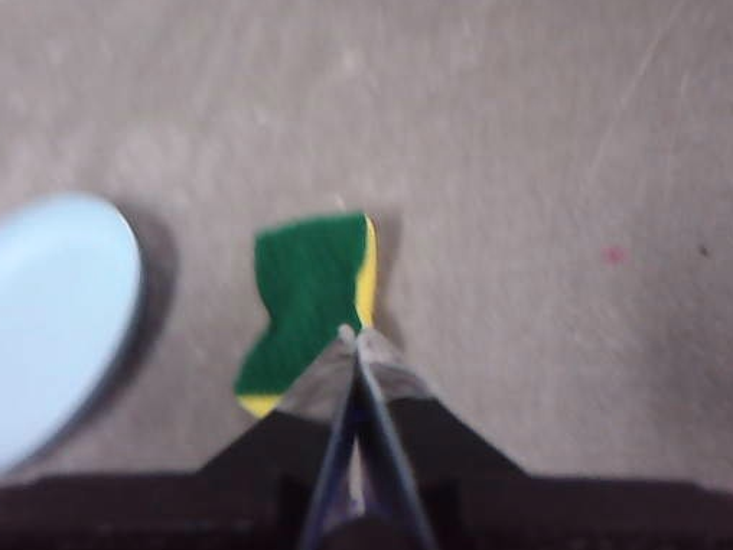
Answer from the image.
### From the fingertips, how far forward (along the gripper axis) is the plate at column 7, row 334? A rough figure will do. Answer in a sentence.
Projected onto the approach axis, the distance from the fingertips to the plate at column 7, row 334 comes to 27 cm.

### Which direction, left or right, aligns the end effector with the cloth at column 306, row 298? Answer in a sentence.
With the gripper as reference, the cloth at column 306, row 298 sits to the left.

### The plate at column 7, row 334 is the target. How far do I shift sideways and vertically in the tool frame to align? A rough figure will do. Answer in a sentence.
Move the gripper 23 cm to the left and 16 cm down.

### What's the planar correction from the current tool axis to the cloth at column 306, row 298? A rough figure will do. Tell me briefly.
It's 3 cm to the left and 8 cm down.

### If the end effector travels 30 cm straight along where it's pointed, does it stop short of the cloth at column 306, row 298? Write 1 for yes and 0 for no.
0

